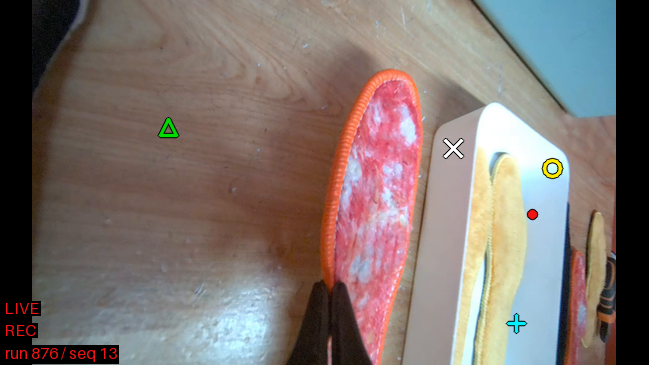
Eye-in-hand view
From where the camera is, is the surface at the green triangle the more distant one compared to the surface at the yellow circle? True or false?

False

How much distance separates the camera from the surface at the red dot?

Looks like 0.242 m.

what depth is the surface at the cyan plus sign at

Close to 0.234 m.

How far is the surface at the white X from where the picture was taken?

Roughly 0.160 m.

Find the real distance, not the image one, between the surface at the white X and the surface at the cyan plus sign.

0.226 m or so.

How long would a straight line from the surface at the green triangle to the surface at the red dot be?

About 0.356 m.

